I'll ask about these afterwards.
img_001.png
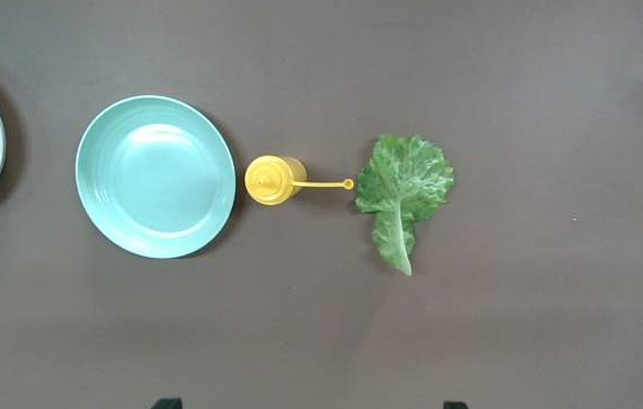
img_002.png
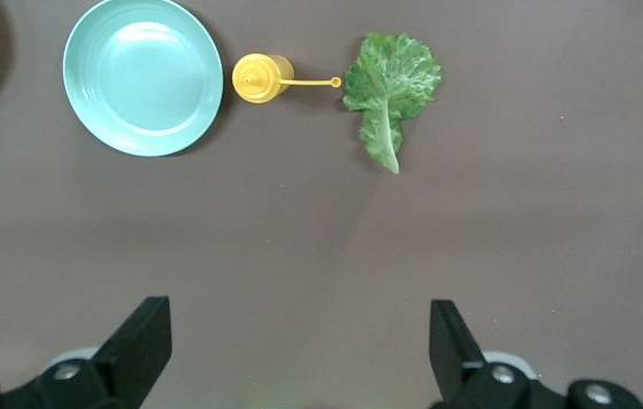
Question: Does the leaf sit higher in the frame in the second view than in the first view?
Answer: yes

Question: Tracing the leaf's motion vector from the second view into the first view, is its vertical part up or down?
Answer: down

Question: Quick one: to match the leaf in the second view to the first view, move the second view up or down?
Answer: down

